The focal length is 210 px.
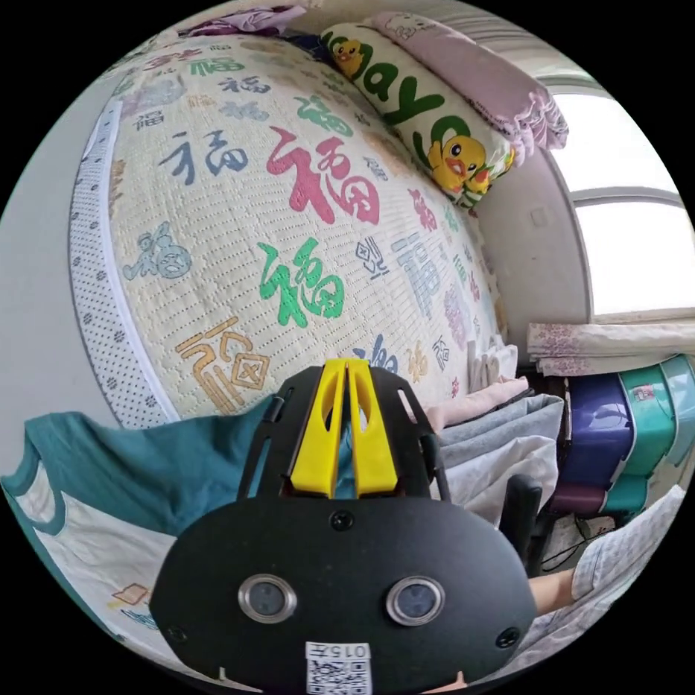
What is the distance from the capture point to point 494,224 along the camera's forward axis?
0.852 m

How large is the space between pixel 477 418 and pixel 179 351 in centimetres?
39.4

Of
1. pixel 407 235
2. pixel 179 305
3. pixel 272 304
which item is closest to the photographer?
pixel 179 305

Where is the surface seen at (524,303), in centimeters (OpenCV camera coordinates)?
(100.5, -26.2, 92.3)

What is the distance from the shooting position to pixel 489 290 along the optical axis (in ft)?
2.825

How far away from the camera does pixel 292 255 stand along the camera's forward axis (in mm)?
234

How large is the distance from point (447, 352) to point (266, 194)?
46.7cm

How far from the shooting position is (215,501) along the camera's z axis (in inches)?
5.76

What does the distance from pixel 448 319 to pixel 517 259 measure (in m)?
0.875

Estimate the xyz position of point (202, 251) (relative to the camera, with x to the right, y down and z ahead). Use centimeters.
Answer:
(-14.8, -10.0, 17.1)

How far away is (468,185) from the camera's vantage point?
1.812 feet

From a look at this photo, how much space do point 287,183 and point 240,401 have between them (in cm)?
28.6

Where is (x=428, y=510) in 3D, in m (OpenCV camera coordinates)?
(0.023, 0.045, 0.045)

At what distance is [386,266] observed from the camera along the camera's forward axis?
34.1cm

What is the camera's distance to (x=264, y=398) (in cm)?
20.3

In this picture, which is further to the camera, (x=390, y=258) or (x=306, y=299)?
(x=390, y=258)

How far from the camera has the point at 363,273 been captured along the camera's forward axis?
305 millimetres

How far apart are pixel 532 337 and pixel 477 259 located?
56.8 cm

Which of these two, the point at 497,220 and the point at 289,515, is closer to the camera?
the point at 289,515

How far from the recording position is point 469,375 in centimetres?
55.0

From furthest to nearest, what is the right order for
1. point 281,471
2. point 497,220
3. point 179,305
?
1. point 497,220
2. point 179,305
3. point 281,471

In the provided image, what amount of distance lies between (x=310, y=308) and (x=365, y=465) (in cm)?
20.7
